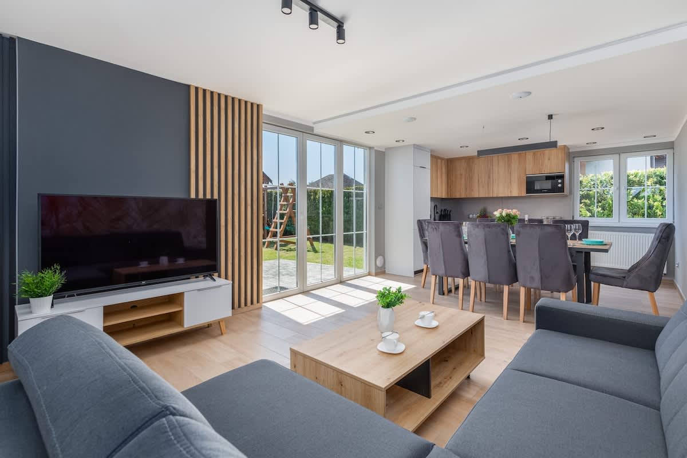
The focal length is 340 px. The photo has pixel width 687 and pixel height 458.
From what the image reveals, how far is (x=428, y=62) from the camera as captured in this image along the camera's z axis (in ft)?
9.53

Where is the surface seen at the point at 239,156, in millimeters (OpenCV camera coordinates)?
(-1177, -827, 3824)

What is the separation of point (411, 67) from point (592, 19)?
4.26 ft

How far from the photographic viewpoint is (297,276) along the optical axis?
15.6 ft

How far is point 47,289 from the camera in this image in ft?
7.61

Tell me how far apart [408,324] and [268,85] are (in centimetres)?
266

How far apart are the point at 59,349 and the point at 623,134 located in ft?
21.8

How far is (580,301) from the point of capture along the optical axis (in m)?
3.56

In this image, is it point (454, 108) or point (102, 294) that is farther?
point (454, 108)

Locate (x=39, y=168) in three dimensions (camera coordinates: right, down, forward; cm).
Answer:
(-232, -46, 257)

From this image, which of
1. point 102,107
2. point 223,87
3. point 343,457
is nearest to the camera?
point 343,457

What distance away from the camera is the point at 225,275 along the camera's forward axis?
3.68 meters

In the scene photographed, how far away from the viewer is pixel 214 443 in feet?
1.76

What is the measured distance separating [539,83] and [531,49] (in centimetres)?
49

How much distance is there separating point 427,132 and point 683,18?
2.91 m

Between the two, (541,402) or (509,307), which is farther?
(509,307)

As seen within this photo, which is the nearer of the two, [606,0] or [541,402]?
[541,402]

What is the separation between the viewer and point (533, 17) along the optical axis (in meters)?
2.22

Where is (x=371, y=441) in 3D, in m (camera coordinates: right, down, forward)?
(0.09, 0.66, 1.05)

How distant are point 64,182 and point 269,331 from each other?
6.93ft

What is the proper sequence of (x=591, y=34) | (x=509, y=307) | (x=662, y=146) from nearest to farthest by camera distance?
(x=591, y=34) → (x=509, y=307) → (x=662, y=146)

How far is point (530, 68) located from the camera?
9.53 feet

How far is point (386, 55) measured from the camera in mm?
2766
